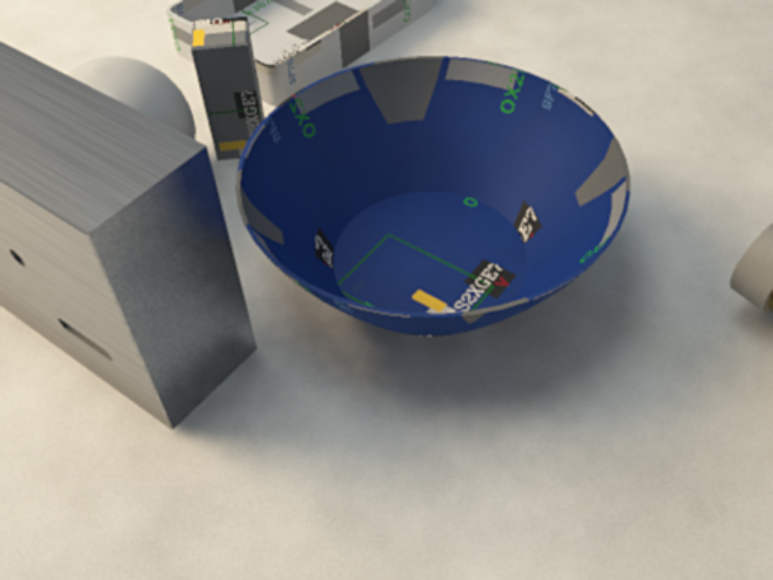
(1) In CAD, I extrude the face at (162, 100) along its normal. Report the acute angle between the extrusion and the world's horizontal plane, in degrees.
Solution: 39
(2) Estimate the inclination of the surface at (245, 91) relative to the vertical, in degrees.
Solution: 0
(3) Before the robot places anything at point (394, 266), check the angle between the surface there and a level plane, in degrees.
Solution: 0
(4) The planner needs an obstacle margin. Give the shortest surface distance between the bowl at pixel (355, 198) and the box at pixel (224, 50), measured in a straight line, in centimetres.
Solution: 2.7
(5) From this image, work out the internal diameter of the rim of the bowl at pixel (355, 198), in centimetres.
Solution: 12.4
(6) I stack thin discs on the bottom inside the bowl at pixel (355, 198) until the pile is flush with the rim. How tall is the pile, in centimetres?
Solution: 4.3
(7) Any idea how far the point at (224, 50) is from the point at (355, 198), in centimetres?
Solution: 7.3
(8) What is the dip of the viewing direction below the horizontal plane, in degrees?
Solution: 49
